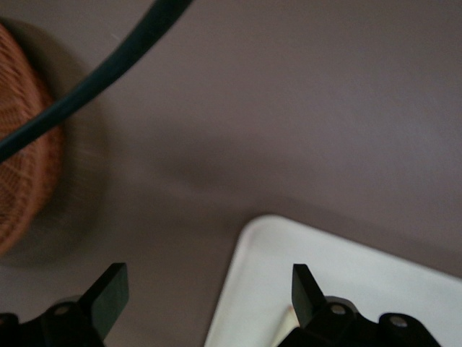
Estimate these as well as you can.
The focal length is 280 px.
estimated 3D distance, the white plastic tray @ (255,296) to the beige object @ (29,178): 0.252m
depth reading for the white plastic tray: 0.293m
